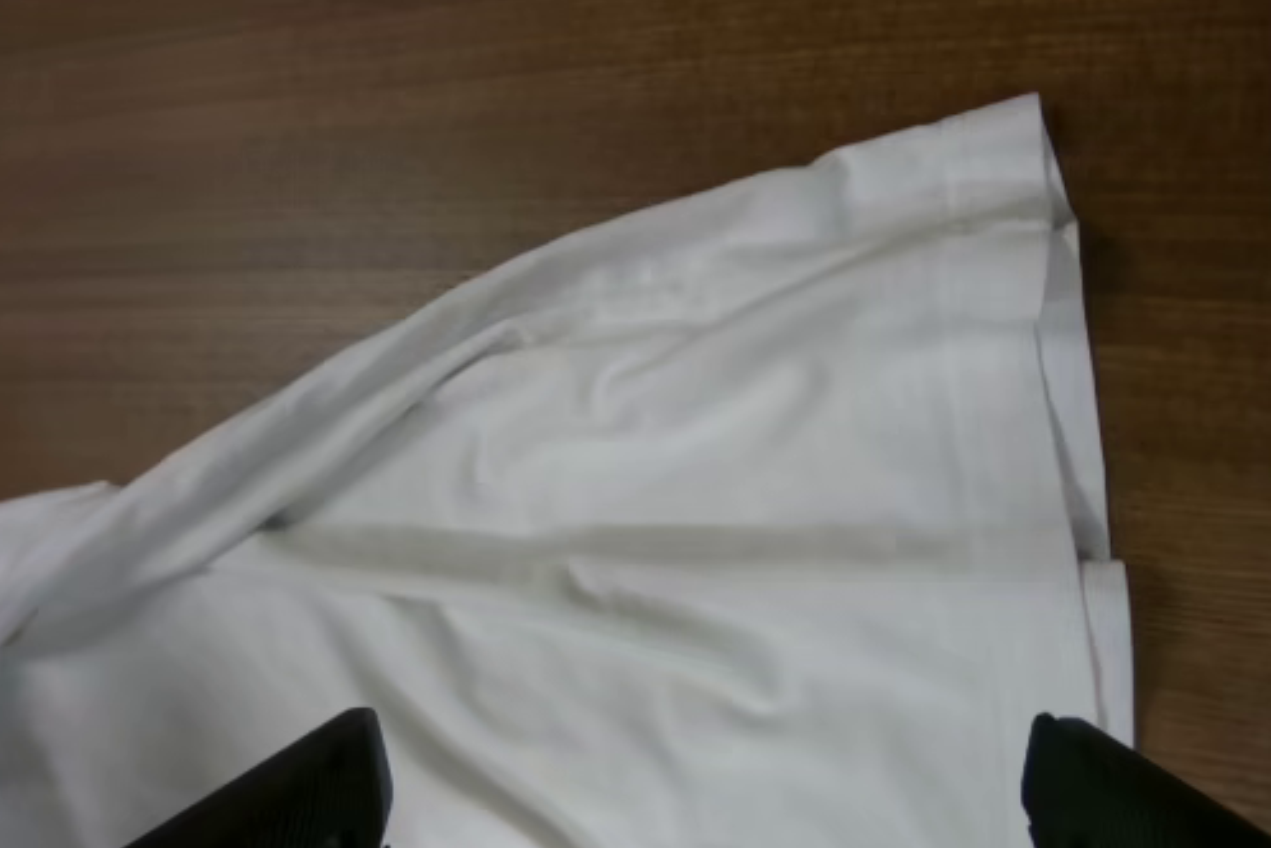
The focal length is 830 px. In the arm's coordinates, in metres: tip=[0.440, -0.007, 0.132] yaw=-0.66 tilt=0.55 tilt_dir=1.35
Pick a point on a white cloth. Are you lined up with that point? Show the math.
White cloth: at (662, 524)
Spot straight below the gripper: (855, 607)
Offset right in the picture ≈ -0.059 m
Offset up in the picture ≈ 0.022 m
Picture right, in the arm's axes = (cos(yaw), sin(yaw)) = (cos(-0.66), sin(-0.66)) = (0.790, -0.613)
Picture up, in the arm's axes = (-sin(yaw), cos(yaw)) = (0.613, 0.790)
Move = offset right × picture right + offset up × picture up = -0.059 × (0.790, -0.613) + 0.022 × (0.613, 0.790) = (-0.033, 0.054) m
New position = tip + move = (0.440, -0.007) + (-0.033, 0.054) = (0.407, 0.047) m
Length of the move = √((-0.033)² + 0.054²) = 0.063 m
Lined up (within 0.02 m)? 0.063 ≥ 0.02, so no
